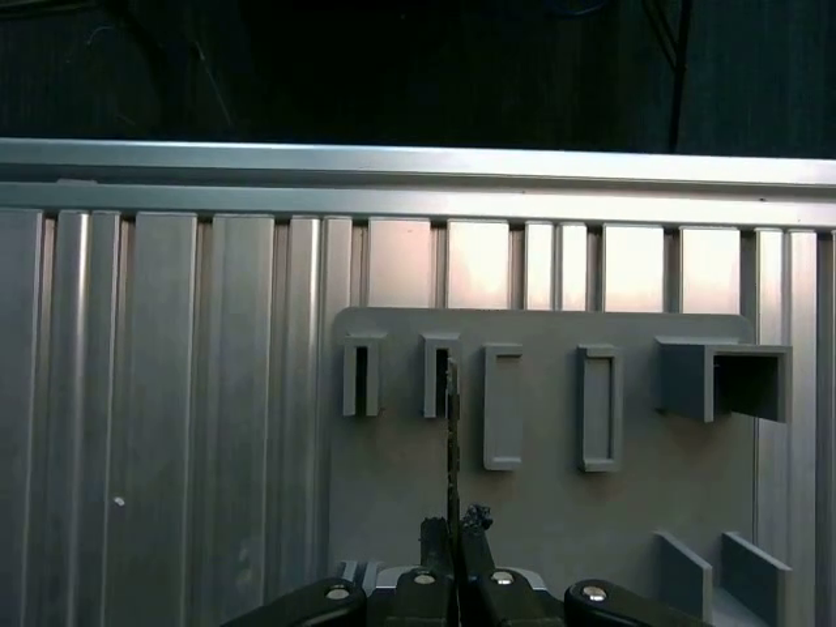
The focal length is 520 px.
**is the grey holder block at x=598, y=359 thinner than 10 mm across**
No

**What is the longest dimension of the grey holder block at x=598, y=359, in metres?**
About 0.059 m

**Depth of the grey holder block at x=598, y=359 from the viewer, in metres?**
About 0.244 m

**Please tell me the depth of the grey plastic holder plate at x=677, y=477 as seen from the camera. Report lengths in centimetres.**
About 25.2 cm

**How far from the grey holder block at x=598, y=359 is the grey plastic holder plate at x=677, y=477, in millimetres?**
About 72 mm

